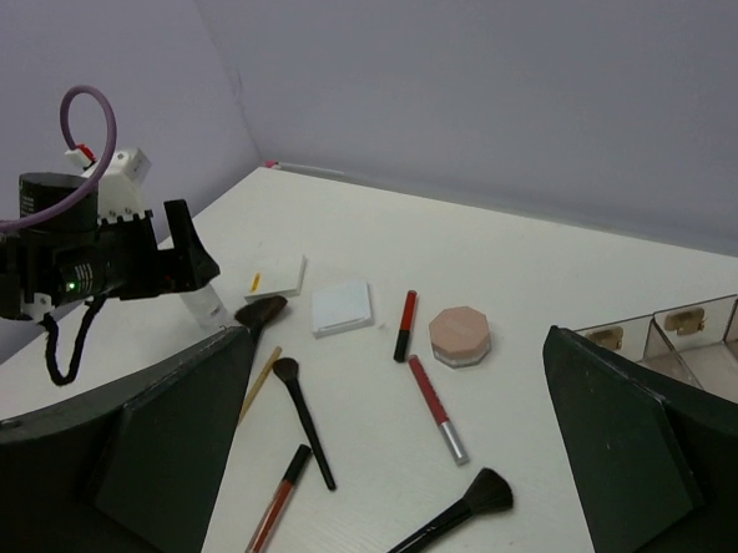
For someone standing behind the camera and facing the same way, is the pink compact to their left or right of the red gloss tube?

Right.

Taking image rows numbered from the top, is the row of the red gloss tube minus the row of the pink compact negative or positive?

Positive.

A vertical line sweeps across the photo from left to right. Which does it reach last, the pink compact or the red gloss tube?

The pink compact.

